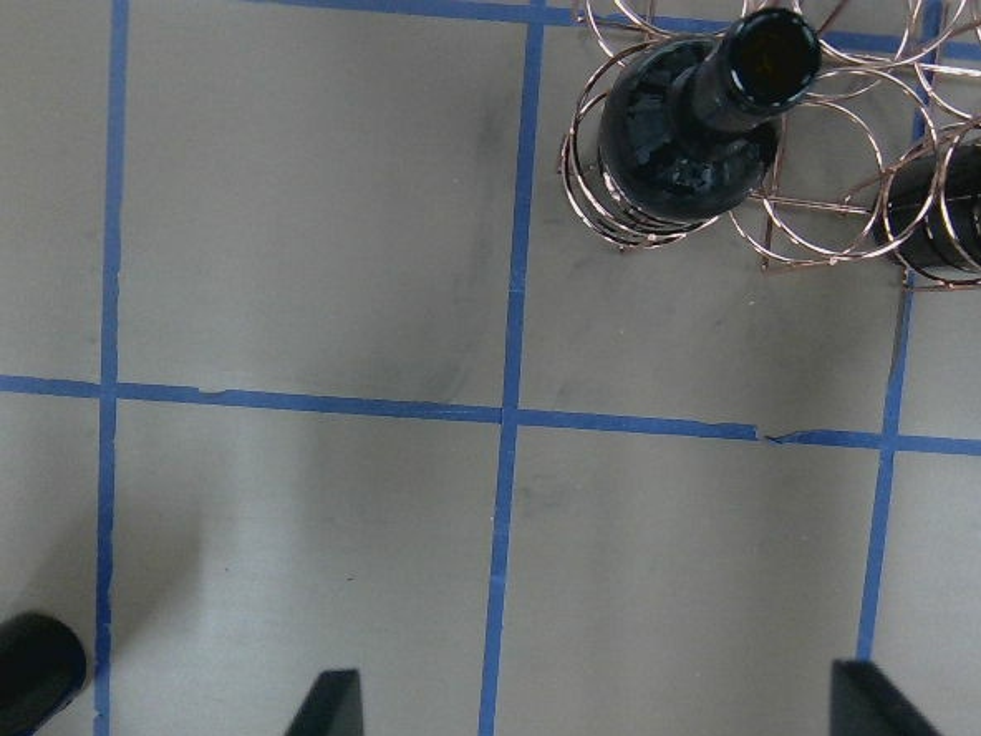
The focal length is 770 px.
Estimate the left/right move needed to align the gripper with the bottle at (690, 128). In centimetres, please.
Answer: Right 4.4 centimeters.
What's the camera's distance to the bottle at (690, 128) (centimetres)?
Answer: 27.7 centimeters.
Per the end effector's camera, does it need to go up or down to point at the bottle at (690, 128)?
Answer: Up.
